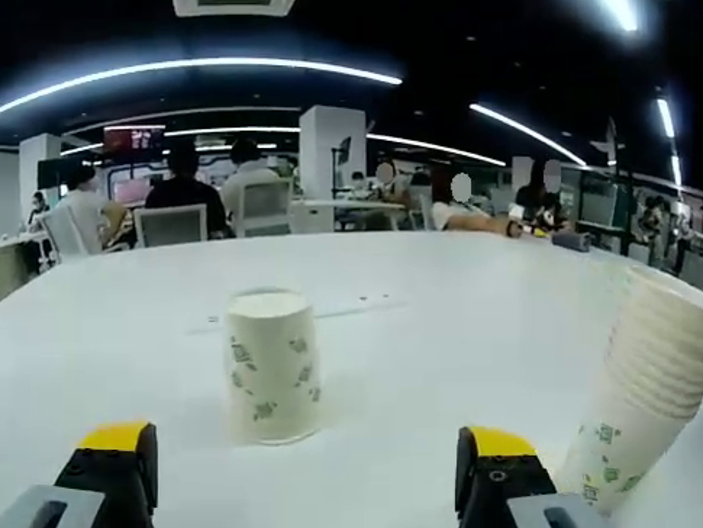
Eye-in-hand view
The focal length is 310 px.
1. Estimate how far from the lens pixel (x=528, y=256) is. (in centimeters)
Pixel (x=528, y=256) sits about 82.1 cm away.
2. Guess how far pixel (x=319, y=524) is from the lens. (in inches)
4.3 in or so.
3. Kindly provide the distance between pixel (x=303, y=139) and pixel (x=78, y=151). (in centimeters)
About 535.1 cm.
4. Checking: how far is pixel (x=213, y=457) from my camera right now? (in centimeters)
14.2 cm.
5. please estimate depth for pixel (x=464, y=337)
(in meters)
Its depth is about 0.315 m.
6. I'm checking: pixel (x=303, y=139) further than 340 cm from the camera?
Yep
